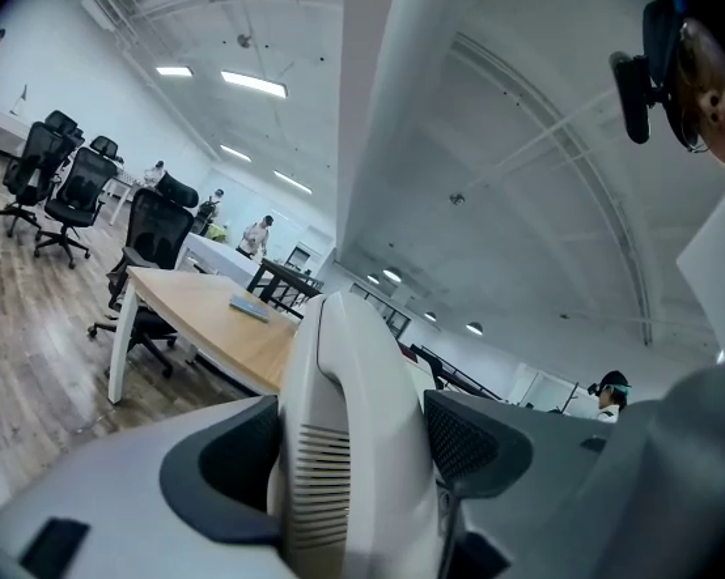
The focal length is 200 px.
> What's the camera depth reading for the surface at (x=518, y=234)?
(a) 1.73 meters
(b) 2.81 meters
b
> What's the range from the camera to the surface at (x=219, y=271)?
(a) 1.03 meters
(b) 1.80 meters
b
> How far is the surface at (x=322, y=245) to the surface at (x=219, y=271)?
(a) 7.38 meters
(b) 3.67 meters
(c) 2.59 meters
(d) 5.20 meters
b
